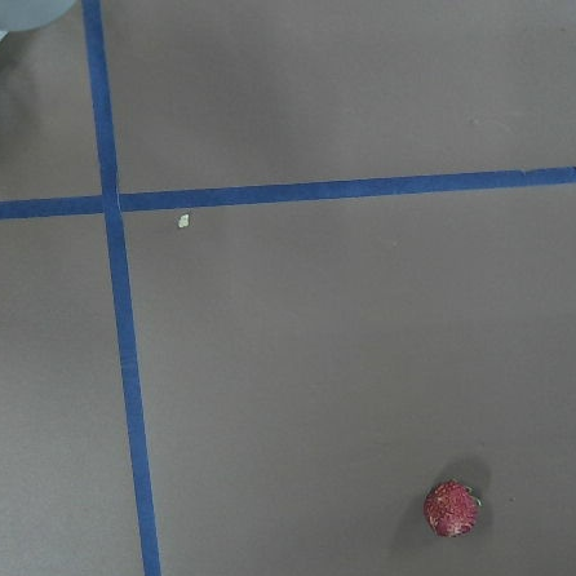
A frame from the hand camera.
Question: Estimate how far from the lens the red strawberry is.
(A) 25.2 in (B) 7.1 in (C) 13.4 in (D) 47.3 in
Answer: (C) 13.4 in

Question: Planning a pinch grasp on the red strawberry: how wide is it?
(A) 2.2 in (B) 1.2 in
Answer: (B) 1.2 in

